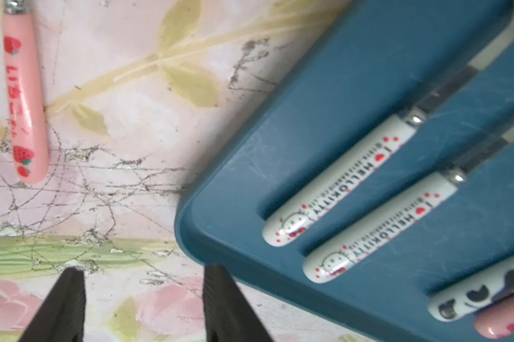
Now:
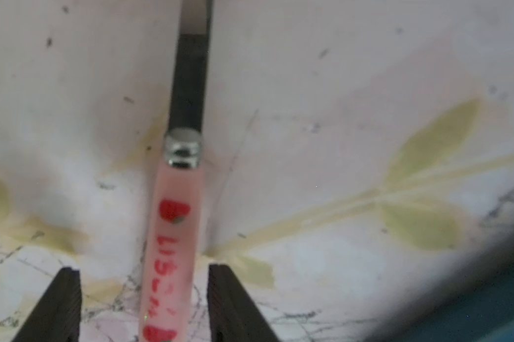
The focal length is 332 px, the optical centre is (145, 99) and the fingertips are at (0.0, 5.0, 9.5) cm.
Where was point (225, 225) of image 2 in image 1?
[65, 78]
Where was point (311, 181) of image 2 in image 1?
[113, 45]
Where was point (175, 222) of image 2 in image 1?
[13, 53]
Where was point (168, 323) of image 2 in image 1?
[25, 142]
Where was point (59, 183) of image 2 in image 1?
out of view
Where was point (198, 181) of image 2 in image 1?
[27, 25]
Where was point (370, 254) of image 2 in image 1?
[165, 108]
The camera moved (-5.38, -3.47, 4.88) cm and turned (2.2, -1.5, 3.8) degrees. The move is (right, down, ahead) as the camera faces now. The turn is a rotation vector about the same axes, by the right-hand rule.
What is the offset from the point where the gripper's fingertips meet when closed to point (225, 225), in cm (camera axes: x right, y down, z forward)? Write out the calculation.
In image 1: (65, 78)
Lens distortion: small
Without the rotation = (65, 78) rotated by (-2.2, 1.5, -3.8) degrees = (73, 96)
Disparity in x = 73 - 225 = -152 px
Pixels from centre = 73 - 145 = -72 px
Depth = (focal length * move right - pixels from centre * move ahead) / disparity = (332 * (-5.38) - (-72) * 4.88) / (-152) = (-1786.16 - (-351.36)) / (-152) = -1434.8 / (-152) = 9.4 cm
Right of the camera ≈ 2.3 cm
Down from the camera ≈ 3.4 cm
Offset = (right, down, depth) - fingertips = (2.3, 3.4, 9.4) - (0.0, 5.0, 9.5) = (2.3, -1.6, -0.1) cm
Between the fingers? maybe
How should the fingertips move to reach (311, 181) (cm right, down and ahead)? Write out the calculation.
In image 1: (113, 45)
Lens distortion: small
Without the rotation = (113, 45) rotated by (-2.2, 1.5, -3.8) degrees = (119, 60)
Disparity in x = 119 - 311 = -192 px
Pixels from centre = 119 - 145 = -26 px
Depth = (focal length * move right - pixels from centre * move ahead) / disparity = (332 * (-5.38) - (-26) * 4.88) / (-192) = (-1786.16 - (-126.88)) / (-192) = -1659.28 / (-192) = 8.6 cm
Right of the camera = (x - centre x) * depth / focal length = (311 - 145) * 8.6 / 332 = 4.3 cm
Down from the camera = (y - centre y) * depth / focal length = (181 - 99) * 8.6 / 332 = 2.1 cm
Offset = (right, down, depth) - fingertips = (4.3, 2.1, 8.6) - (0.0, 5.0, 9.5) = (4.3, -2.9, -0.9) cm
Between the fingers? no
